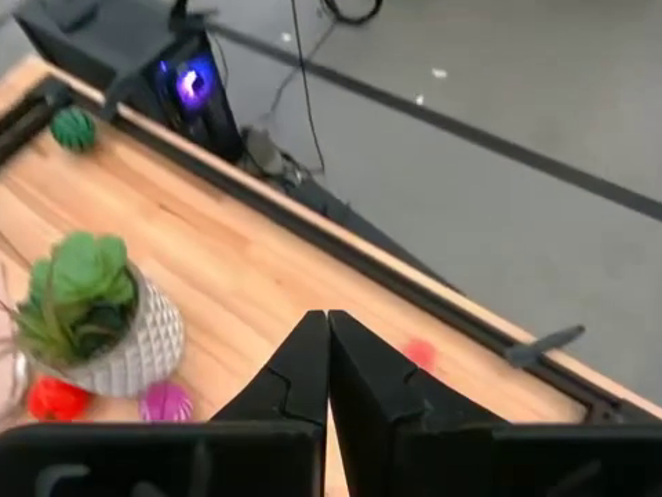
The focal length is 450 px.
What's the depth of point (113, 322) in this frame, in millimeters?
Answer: 388 mm
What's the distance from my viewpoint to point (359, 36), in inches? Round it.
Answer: 83 in
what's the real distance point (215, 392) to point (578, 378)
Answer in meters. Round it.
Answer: 0.38 m
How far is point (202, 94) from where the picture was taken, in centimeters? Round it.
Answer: 123 cm
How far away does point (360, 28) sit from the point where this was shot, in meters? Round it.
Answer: 2.13 m
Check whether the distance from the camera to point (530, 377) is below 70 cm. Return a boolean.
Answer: true
